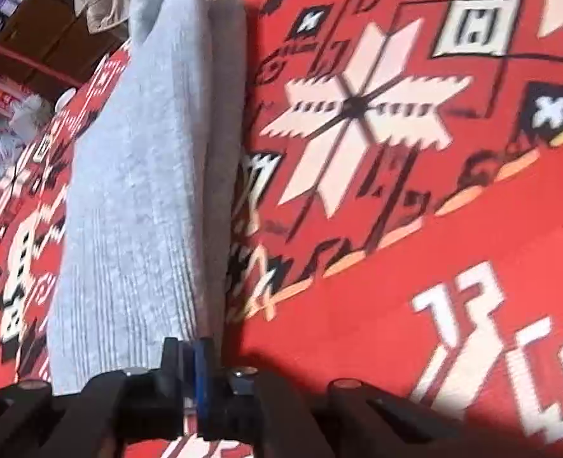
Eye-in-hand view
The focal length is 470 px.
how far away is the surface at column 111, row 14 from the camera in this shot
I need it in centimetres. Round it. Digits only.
87
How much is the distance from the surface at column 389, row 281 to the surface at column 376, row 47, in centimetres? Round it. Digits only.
11
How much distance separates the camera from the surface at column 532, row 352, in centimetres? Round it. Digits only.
12
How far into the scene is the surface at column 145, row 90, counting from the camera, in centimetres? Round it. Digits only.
22
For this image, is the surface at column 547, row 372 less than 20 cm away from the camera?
Yes
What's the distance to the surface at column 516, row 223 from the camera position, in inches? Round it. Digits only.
5
